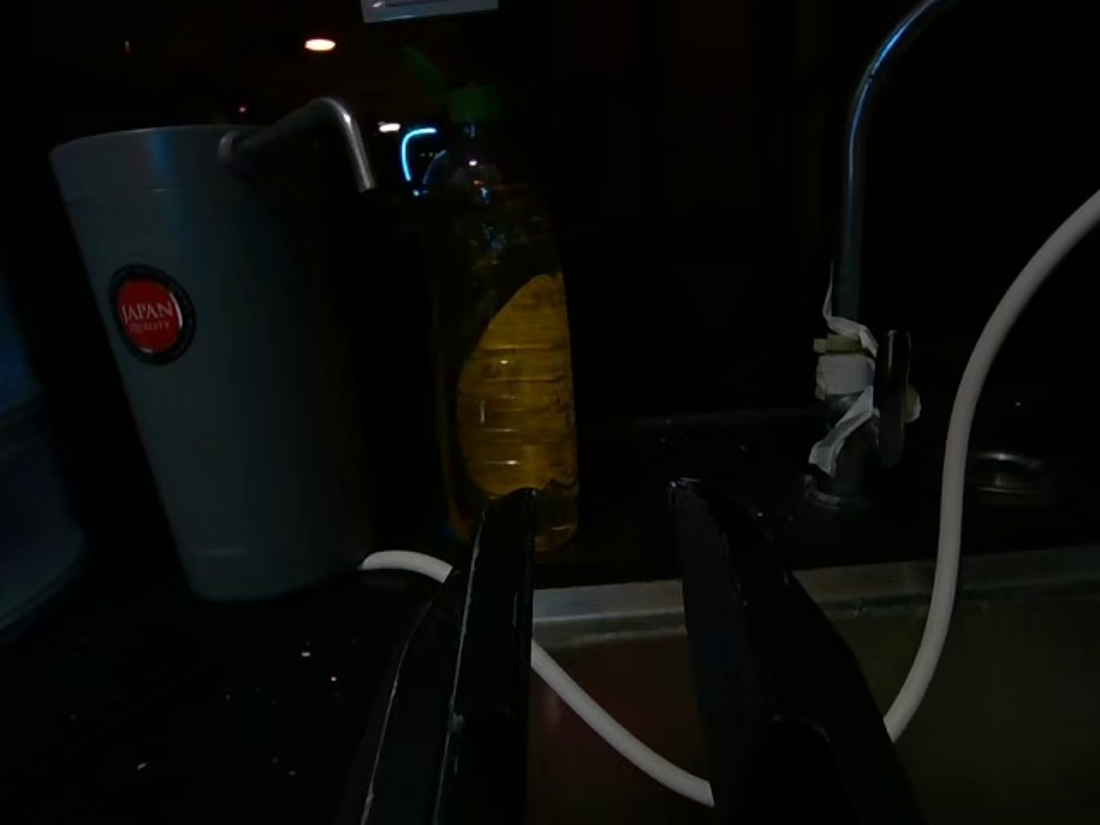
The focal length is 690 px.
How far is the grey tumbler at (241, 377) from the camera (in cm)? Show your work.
Physical size ≈ 24.4 cm
Edges: (160, 130), (308, 582)
Size in pixels = √((308 − 160)² + (582 − 130)²) = 476 px
Depth = focal length × physical size / size in pixels = 690 × 24.4 / 476 = 35.4 cm
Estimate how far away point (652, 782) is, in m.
0.381
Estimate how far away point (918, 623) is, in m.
0.389
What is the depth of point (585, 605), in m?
0.402
